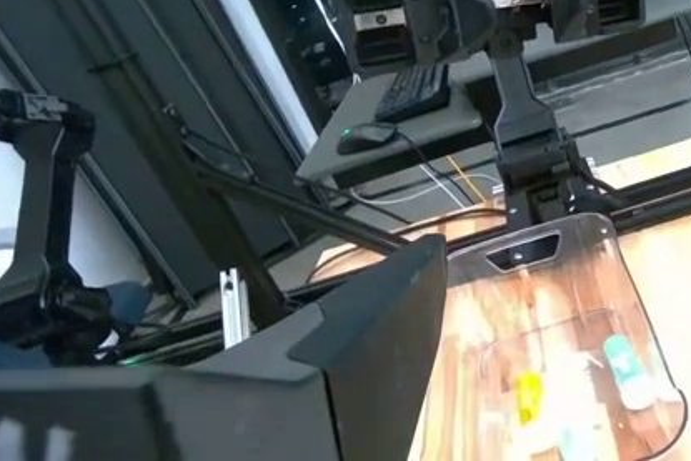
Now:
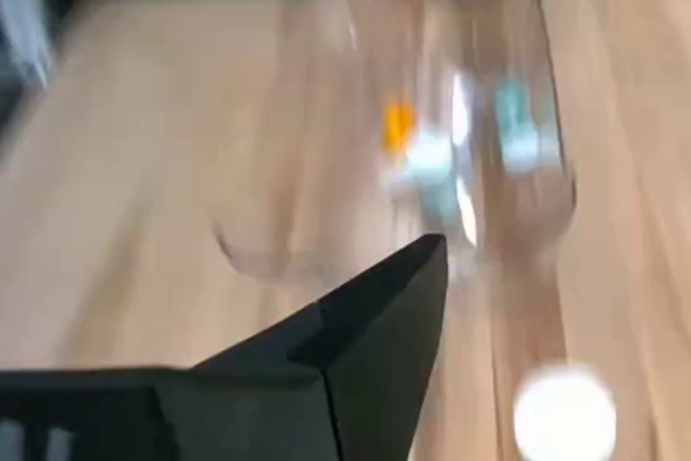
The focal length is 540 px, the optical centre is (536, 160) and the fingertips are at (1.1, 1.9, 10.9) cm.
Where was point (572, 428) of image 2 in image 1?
out of view
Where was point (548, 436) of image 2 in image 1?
out of view
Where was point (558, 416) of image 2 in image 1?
out of view
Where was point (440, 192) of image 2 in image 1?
[575, 444]
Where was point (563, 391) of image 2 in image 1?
out of view
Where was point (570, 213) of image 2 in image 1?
[683, 423]
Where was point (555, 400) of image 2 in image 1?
out of view
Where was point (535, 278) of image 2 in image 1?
out of view
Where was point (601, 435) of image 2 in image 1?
out of view
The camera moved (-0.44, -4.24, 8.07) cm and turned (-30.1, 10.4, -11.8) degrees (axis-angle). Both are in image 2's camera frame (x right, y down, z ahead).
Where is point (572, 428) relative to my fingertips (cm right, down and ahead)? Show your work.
In image 1: out of view, so can't triangulate
Estimated depth ≈ 24.0 cm
Right of the camera = (x - centre x) * depth / focal length = (572 - 536) * 24.0 / 540 = 1.6 cm
Down from the camera = (y - centre y) * depth / focal length = (428 - 160) * 24.0 / 540 = 11.9 cm
Offset = (right, down, depth) - fingertips = (1.6, 11.9, 24.0) - (1.1, 1.9, 10.9) = (0.5, 10.0, 13.1) cm
Would closing now pinch that exact spot? no
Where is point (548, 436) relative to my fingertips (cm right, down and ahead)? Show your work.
In image 1: out of view, so can't triangulate
Estimated depth ≈ 23.8 cm
Right of the camera = (x - centre x) * depth / focal length = (548 - 536) * 23.8 / 540 = 0.5 cm
Down from the camera = (y - centre y) * depth / focal length = (436 - 160) * 23.8 / 540 = 12.2 cm
Offset = (right, down, depth) - fingertips = (0.5, 12.2, 23.8) - (1.1, 1.9, 10.9) = (-0.6, 10.3, 12.9) cm
Would closing now pinch that exact spot? no
